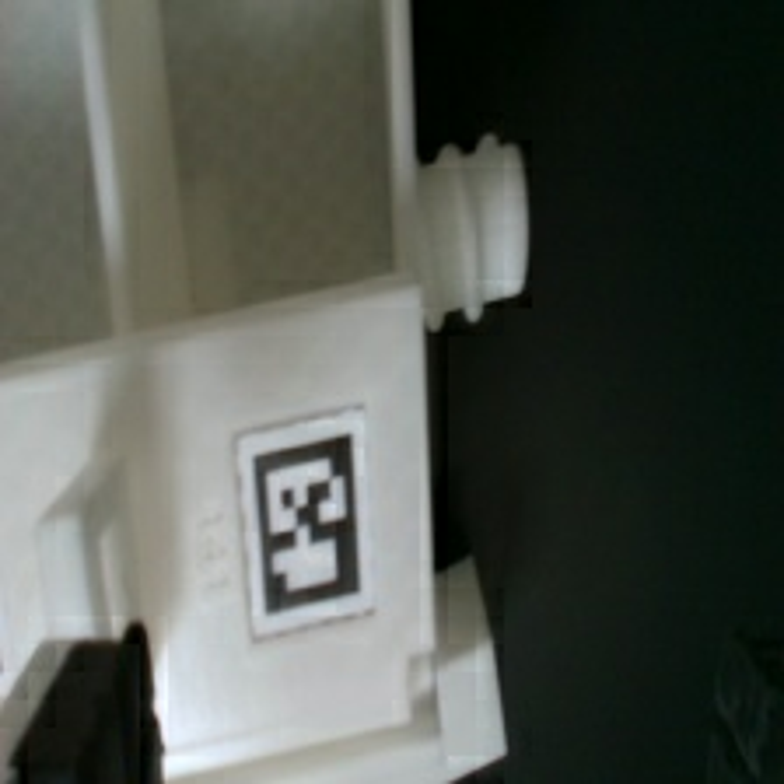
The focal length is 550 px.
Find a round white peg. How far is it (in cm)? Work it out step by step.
Pixel: (481, 218)
Edge pixels: (418, 232), (526, 232)
Size in the image = 526 - 418 = 108 px
Actual size ≈ 2.5 cm
Distance = focal length * actual size / size in the image = 550 * 2.5 / 108 = 12.7 cm
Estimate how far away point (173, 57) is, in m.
0.149
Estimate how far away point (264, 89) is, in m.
0.152
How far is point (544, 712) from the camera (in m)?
0.189
